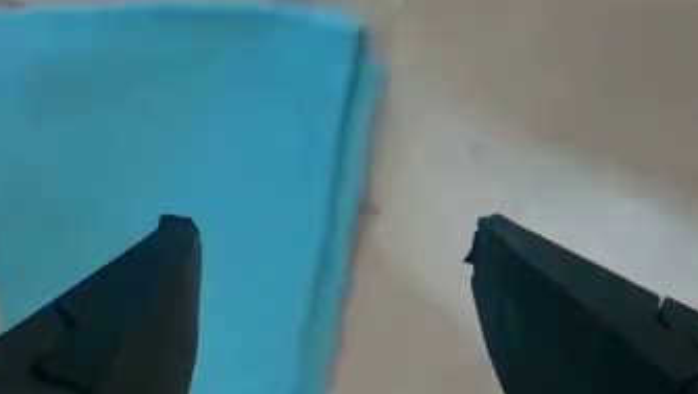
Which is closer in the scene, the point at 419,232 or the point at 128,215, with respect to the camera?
the point at 419,232

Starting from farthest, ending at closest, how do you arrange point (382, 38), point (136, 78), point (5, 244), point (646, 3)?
point (5, 244), point (136, 78), point (382, 38), point (646, 3)

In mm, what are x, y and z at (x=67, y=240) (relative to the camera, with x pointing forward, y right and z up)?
(205, -87, -14)

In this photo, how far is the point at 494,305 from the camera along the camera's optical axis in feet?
0.33

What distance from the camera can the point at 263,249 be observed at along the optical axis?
184 millimetres

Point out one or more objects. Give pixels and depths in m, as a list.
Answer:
- teal folded cloth [146, 182]: 0.192 m

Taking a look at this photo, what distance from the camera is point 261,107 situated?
17.4 cm

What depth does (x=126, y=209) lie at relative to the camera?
0.644 ft

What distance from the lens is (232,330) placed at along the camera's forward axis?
19.7cm

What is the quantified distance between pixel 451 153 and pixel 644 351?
0.09 metres

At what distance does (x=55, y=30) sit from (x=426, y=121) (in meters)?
0.11

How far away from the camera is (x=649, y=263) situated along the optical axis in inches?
5.56

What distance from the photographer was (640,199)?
139mm

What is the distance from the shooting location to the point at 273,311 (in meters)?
0.19

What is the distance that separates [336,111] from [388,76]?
16 mm

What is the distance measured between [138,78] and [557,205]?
11.2 cm

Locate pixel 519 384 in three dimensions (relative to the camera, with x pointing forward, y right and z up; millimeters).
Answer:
(95, 22, -25)

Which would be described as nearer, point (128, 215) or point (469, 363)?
point (469, 363)
